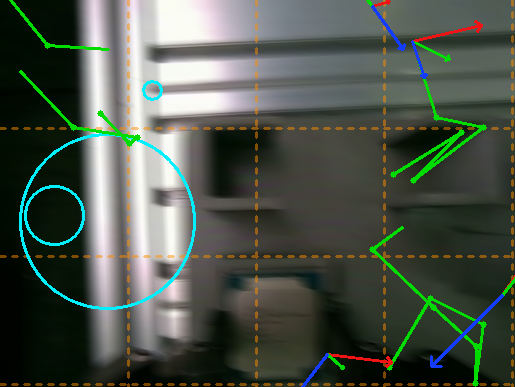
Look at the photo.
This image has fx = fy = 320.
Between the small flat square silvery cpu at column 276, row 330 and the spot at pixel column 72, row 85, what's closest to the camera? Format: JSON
{"value": "small flat square silvery cpu at column 276, row 330"}

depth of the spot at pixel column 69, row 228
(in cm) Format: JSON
{"value_cm": 99.1}

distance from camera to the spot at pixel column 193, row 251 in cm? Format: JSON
{"value_cm": 16.8}

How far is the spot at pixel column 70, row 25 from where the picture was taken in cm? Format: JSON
{"value_cm": 100.2}

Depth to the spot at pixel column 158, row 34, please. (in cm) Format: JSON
{"value_cm": 17.7}

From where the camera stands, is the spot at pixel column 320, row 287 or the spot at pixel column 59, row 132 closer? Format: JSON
{"value": "spot at pixel column 320, row 287"}

